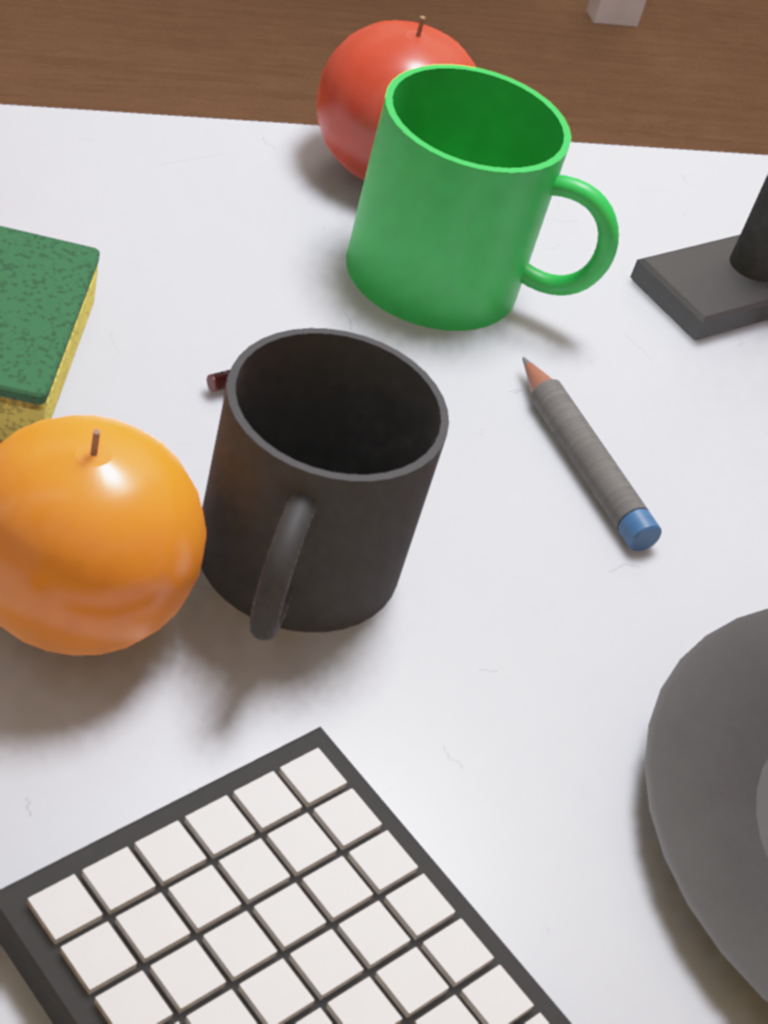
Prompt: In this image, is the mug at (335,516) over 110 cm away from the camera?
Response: no

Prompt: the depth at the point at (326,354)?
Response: The point at (326,354) sits about 61.3 cm away.

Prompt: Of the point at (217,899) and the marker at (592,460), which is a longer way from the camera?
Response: The marker at (592,460) is more distant.

